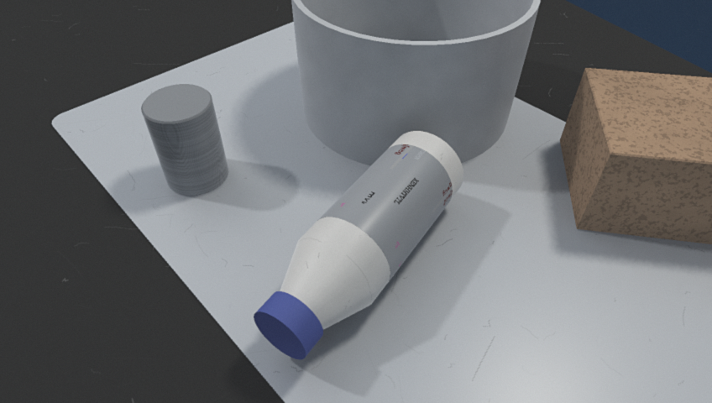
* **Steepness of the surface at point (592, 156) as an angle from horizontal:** 90 degrees
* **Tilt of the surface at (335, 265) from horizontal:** 29 degrees
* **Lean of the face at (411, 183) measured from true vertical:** 65 degrees
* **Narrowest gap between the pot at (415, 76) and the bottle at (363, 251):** 0.4 inches
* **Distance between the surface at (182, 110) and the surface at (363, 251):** 5.5 inches
